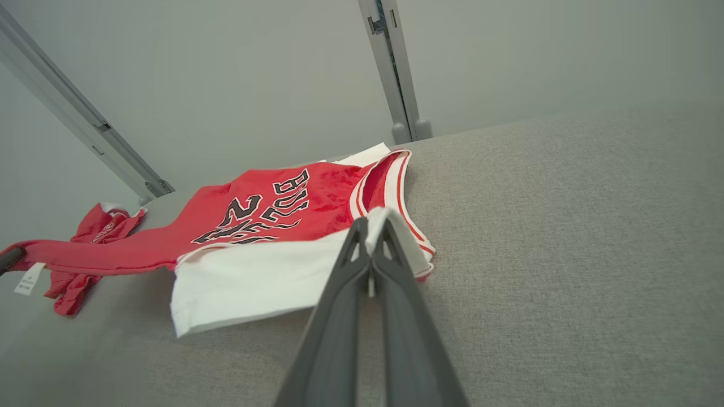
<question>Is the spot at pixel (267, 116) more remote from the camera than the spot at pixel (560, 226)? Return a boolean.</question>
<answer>true</answer>
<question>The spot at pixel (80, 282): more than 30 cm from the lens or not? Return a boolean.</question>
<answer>true</answer>
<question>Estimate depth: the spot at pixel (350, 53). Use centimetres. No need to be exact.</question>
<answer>about 68 cm</answer>
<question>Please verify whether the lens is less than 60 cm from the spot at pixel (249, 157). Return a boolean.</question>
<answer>false</answer>
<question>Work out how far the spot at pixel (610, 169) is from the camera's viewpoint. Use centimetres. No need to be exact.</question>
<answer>about 28 cm</answer>
